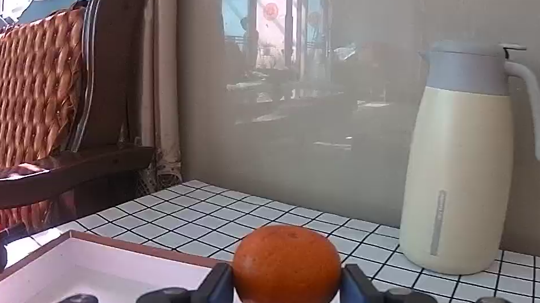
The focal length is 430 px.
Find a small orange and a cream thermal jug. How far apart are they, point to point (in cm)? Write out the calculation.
Small orange: at (286, 270), depth ~ 12.4 cm
Cream thermal jug: at (461, 157), depth ~ 44.0 cm
Offset across the image ~ 19.5 cm
Depth offset = 44.0 - 12.4 = 31.6 cm
Straight-line distance = sqrt(offset across the image**2 + depth offset**2) = sqrt(19.5**2 + 31.6**2) = 37.1 cm
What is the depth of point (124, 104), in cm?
77.6
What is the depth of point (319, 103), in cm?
67.5
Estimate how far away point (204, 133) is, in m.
0.817
